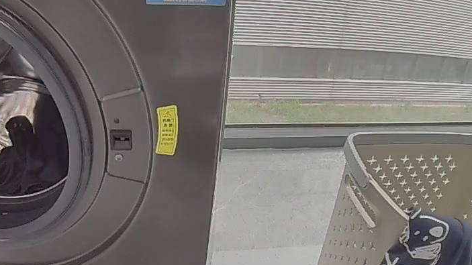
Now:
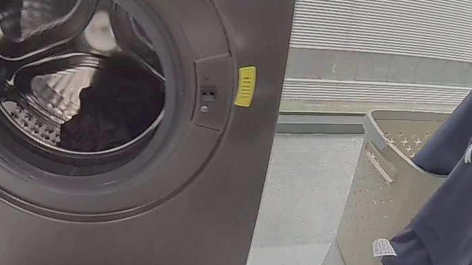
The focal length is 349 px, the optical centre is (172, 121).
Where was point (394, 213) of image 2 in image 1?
[374, 260]
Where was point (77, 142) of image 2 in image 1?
[1, 182]
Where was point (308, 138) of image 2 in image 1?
[291, 153]
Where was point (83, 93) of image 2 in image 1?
[11, 123]
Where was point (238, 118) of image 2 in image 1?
[162, 168]
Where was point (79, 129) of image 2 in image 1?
[4, 167]
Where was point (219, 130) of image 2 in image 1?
[142, 181]
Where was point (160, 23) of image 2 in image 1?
[50, 53]
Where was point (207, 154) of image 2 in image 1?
[130, 209]
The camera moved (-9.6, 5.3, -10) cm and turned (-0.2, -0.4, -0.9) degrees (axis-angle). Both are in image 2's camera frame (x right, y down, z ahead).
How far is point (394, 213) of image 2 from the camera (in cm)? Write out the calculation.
Match in image 1: (374, 260)
Lens distortion: too large to triangulate
Estimated depth ≈ 56.8 cm
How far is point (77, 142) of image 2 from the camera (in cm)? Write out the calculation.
Match in image 1: (1, 182)
Lens distortion: too large to triangulate
Estimated depth ≈ 61.6 cm
